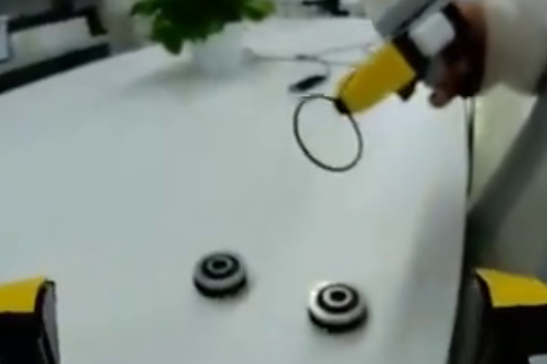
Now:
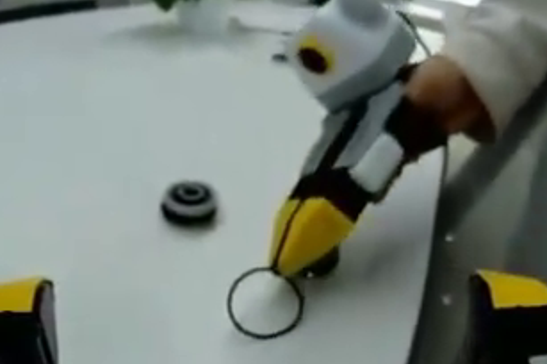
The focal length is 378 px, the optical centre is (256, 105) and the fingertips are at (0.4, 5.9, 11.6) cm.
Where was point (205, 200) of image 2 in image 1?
[234, 271]
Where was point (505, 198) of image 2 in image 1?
[531, 224]
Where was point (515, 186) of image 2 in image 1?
[542, 212]
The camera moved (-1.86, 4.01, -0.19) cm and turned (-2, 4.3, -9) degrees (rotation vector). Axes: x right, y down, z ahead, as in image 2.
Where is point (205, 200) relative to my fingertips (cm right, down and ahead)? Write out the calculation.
In image 1: (234, 271)
Lens distortion: too large to triangulate
Depth ≈ 27.8 cm
Right of the camera ≈ -3.8 cm
Down from the camera ≈ 7.2 cm
From the fingertips = (right, down, depth) - fingertips = (-3.8, 7.2, 27.8) - (0.4, 5.9, 11.6) = (-4.2, 1.3, 16.2) cm
Between the fingers? no
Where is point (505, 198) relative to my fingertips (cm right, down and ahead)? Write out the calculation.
In image 1: (531, 224)
Lens distortion: too large to triangulate
Depth ≈ 26.9 cm
Right of the camera ≈ 21.6 cm
Down from the camera ≈ 8.1 cm
From the fingertips = (right, down, depth) - fingertips = (21.6, 8.1, 26.9) - (0.4, 5.9, 11.6) = (21.2, 2.2, 15.3) cm
Between the fingers? no
